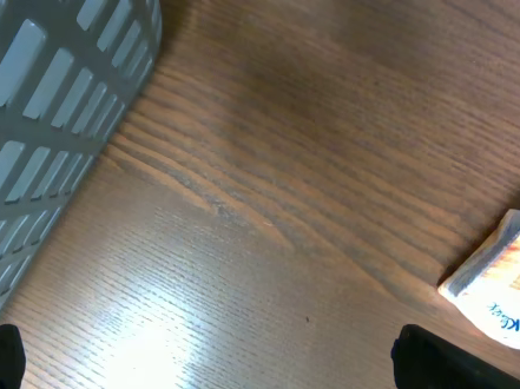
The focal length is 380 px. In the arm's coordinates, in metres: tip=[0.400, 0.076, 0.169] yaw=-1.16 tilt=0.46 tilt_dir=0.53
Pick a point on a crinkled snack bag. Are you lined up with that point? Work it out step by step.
Crinkled snack bag: pixel (517, 277)
Going straight down, the gripper lands at: (217, 260)
Error right in the picture ≈ 0.185 m
Error up in the picture ≈ -0.004 m
Picture right, in the arm's axes = (cos(yaw), sin(yaw)) = (cos(-1.16), sin(-1.16)) = (0.399, -0.917)
Picture up, in the arm's axes = (-sin(yaw), cos(yaw)) = (0.917, 0.399)
Move = error right · picture right + error up · picture up = 0.185 · (0.399, -0.917) + (-0.004) · (0.917, 0.399) = (0.070, -0.171) m
New position = tip + move = (0.400, 0.076) + (0.070, -0.171) = (0.470, -0.095) m
Length of the move = √(0.070² + (-0.171)²) = 0.185 m
Lined up (within 0.02 m)? 0.185 ≥ 0.02, so no
